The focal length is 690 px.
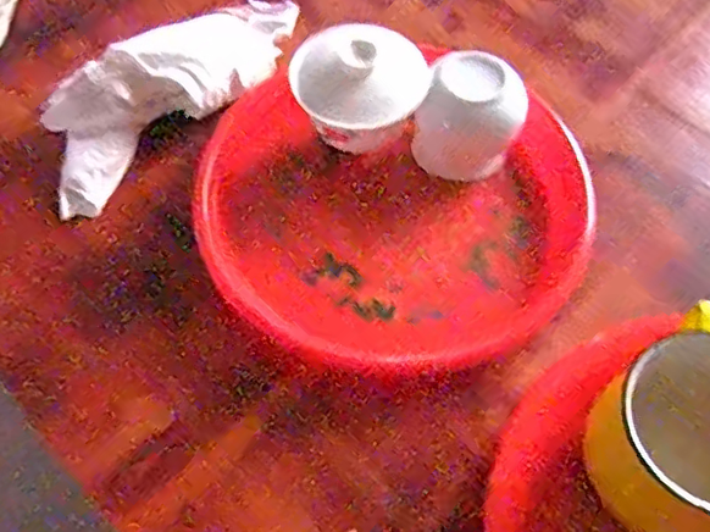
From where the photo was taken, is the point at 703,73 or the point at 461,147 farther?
the point at 703,73

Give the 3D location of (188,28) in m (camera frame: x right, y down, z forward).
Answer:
(-0.122, -0.173, 0.505)

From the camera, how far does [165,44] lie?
1.612 ft

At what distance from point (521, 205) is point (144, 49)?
0.28 meters

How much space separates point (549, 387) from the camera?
1.288 feet

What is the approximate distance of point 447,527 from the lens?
0.37 metres

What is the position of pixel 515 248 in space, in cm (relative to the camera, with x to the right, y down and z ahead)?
(10.3, -1.1, 44.5)

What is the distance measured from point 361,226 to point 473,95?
0.11 meters

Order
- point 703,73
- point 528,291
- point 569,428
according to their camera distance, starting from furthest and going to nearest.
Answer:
point 703,73 > point 528,291 > point 569,428

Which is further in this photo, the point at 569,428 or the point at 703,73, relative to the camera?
the point at 703,73

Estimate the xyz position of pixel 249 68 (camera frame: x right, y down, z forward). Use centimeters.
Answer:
(-8.0, -14.9, 52.4)

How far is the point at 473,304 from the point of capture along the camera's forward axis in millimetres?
428

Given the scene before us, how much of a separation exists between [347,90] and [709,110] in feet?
0.91

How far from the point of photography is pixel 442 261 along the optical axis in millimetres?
452

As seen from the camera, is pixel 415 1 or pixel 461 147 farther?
pixel 415 1

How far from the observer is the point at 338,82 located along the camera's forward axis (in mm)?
433

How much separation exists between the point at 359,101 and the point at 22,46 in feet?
0.97

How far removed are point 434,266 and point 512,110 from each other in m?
0.11

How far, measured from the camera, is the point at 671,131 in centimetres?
50.0

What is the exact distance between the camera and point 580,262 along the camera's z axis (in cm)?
42.4

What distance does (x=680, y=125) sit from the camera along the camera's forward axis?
502mm

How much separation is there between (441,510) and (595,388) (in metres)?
0.11

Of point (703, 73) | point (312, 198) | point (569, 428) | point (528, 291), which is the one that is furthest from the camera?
point (703, 73)
